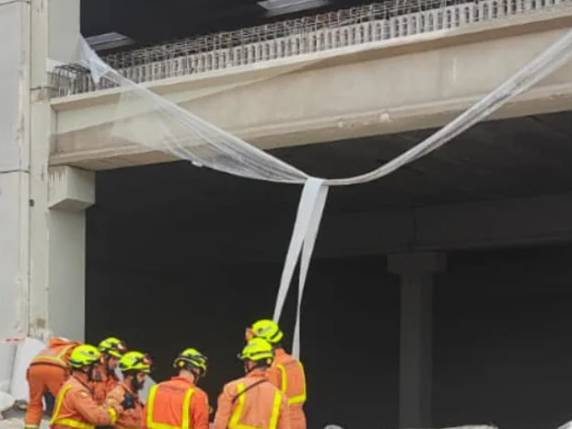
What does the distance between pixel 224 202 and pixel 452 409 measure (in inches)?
424

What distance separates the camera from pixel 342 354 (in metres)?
28.6

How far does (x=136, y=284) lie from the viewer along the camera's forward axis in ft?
91.2

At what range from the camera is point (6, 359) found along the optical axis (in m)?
13.5

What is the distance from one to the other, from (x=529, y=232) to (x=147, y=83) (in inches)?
331

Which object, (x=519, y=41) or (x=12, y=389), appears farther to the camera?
(x=12, y=389)

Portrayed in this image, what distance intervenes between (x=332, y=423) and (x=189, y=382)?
816 inches

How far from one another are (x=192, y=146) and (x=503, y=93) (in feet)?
12.9

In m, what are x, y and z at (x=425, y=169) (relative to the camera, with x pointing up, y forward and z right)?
(0.70, 16.34, 2.17)

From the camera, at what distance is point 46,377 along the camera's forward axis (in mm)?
10184

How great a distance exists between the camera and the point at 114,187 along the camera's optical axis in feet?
59.3

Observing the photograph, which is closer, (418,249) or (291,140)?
(291,140)

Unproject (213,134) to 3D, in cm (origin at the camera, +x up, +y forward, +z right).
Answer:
(94, 1238, -86)

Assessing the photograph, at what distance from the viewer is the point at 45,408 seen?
12811 millimetres

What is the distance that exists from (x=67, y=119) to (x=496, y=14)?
602cm

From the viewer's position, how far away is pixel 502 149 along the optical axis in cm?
1476

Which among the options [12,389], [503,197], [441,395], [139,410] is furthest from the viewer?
[441,395]

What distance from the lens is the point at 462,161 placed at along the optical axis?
51.6 feet

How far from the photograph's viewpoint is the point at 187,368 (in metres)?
8.19

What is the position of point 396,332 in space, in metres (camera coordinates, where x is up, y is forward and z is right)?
(-3.19, 28.16, 2.98)

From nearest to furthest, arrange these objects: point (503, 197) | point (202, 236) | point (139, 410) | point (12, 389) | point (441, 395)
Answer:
point (139, 410)
point (12, 389)
point (503, 197)
point (202, 236)
point (441, 395)

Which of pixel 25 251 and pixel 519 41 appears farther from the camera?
pixel 25 251

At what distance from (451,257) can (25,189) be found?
1453 centimetres
